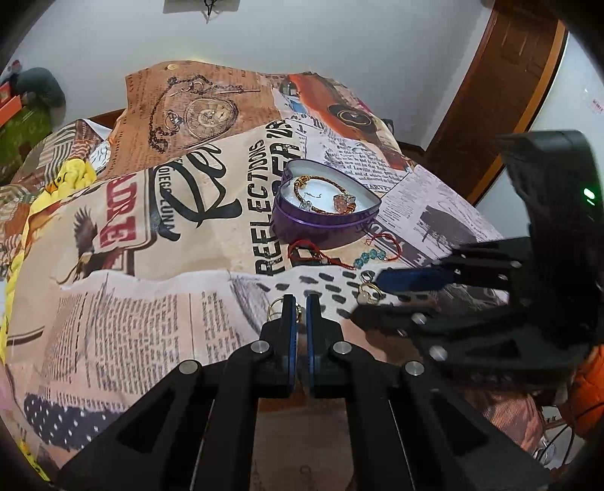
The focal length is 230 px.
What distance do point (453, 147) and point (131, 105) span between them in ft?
7.36

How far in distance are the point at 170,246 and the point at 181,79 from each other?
49.4 cm

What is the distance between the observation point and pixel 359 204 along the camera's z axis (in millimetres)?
219

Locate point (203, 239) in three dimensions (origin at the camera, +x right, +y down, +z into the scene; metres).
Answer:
(-0.087, -0.003, 0.189)

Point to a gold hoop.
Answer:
(275, 304)

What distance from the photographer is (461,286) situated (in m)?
0.18

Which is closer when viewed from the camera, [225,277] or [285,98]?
[225,277]

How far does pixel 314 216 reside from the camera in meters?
0.17

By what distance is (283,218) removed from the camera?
0.580 feet

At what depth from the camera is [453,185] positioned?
5.664ft

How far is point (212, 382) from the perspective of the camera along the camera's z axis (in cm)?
6.3

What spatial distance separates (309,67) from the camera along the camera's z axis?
1.16 m

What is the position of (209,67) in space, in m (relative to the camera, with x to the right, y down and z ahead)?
(-0.285, -0.534, 0.514)

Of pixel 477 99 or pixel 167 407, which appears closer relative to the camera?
pixel 167 407

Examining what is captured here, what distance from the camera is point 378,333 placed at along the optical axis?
140mm

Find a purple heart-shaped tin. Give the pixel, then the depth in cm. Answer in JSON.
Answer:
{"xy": [287, 223], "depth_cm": 17.8}

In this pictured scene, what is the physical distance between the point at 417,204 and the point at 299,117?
311 millimetres

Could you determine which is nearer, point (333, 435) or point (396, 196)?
point (333, 435)

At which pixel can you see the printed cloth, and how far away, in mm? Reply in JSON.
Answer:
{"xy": [150, 264], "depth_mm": 153}

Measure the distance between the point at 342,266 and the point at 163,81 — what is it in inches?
22.99

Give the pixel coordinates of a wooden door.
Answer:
(502, 82)
